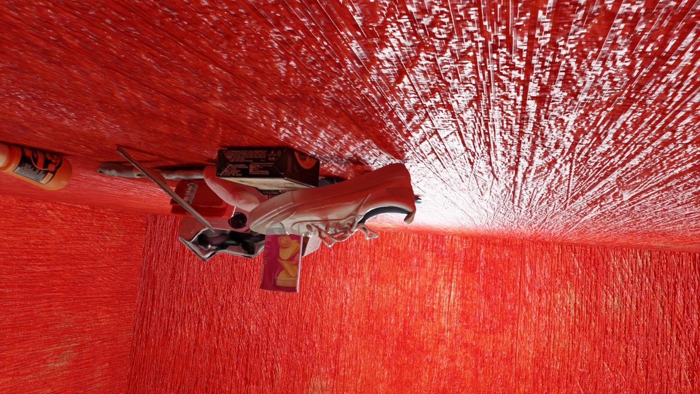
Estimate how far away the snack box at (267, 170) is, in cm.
73.1
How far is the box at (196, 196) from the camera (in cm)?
96.1
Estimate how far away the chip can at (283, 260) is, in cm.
89.8
